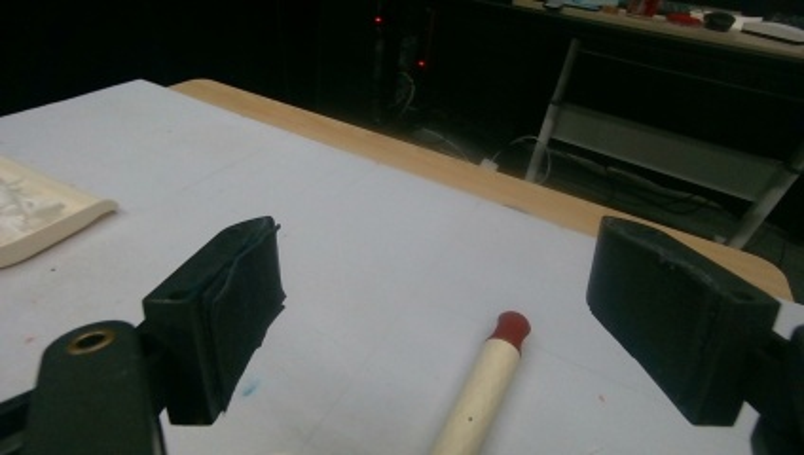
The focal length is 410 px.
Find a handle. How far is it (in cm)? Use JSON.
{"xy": [475, 393], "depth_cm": 22.0}
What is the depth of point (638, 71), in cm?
136.4
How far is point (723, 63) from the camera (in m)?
0.845
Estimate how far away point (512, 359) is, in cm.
24.2
